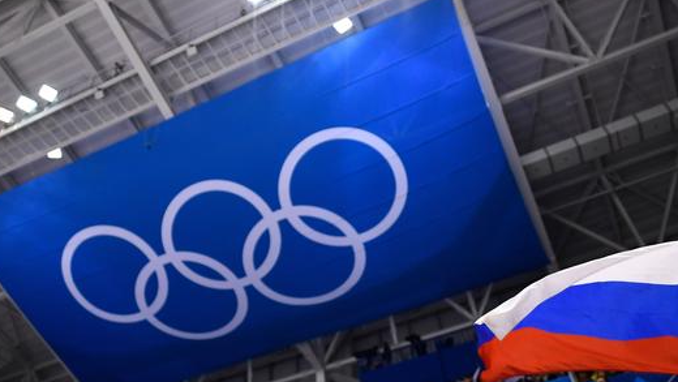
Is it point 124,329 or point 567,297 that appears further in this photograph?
point 124,329

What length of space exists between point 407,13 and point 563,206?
27.7 feet

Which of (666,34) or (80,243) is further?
(80,243)

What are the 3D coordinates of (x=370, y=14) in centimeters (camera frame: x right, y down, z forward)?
(85, -463, 1544)

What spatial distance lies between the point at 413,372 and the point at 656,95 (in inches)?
428

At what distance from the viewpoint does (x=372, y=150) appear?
14667 millimetres

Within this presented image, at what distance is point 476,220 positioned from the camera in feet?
50.7

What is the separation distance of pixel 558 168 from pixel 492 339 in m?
11.0

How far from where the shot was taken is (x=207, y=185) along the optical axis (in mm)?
15512

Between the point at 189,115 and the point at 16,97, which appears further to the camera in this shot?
the point at 16,97

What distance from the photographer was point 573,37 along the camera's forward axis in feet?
51.6

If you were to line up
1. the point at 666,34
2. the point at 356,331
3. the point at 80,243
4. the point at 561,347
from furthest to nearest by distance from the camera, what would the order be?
the point at 356,331, the point at 80,243, the point at 666,34, the point at 561,347

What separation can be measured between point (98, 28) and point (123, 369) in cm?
1062

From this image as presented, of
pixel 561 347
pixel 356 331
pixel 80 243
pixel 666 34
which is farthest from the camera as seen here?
pixel 356 331

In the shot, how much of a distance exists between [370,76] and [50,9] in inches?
333

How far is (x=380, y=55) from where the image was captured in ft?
45.2

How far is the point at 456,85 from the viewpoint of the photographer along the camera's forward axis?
13.9 meters

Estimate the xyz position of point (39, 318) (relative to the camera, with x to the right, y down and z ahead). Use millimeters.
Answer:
(-9221, 3950, 18332)

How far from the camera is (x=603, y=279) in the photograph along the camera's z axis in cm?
481

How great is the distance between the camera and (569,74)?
14.0 metres

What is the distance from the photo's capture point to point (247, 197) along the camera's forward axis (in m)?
15.5

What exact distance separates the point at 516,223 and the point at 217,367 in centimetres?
1048

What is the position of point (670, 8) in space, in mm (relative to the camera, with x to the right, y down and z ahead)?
(8752, -4815, 15128)
